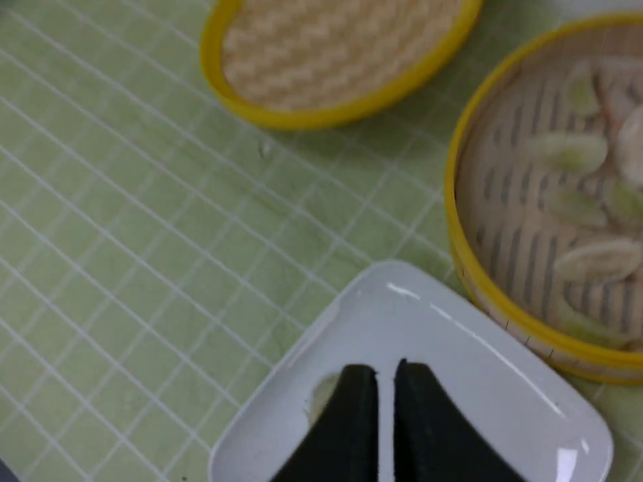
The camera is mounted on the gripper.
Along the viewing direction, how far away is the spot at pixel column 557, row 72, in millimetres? Looks like 483 mm.
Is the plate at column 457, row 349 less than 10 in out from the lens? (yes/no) no
